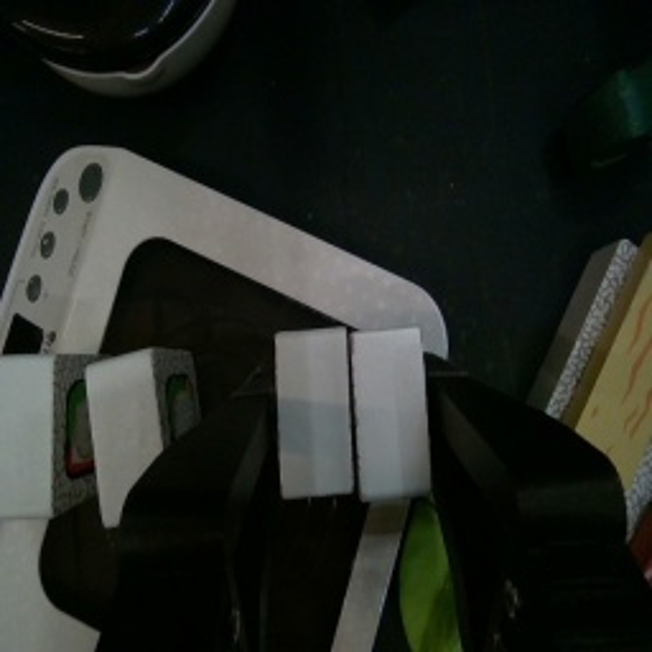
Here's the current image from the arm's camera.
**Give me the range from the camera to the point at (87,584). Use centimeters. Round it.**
about 16 centimetres

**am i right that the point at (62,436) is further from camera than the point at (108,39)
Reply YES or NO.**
NO

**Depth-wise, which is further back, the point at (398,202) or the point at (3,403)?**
the point at (398,202)

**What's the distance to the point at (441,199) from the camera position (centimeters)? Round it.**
about 19 centimetres

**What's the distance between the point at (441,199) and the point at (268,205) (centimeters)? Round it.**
about 8 centimetres

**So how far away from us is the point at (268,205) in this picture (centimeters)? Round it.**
about 19 centimetres

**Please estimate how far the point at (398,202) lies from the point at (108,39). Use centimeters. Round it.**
about 14 centimetres

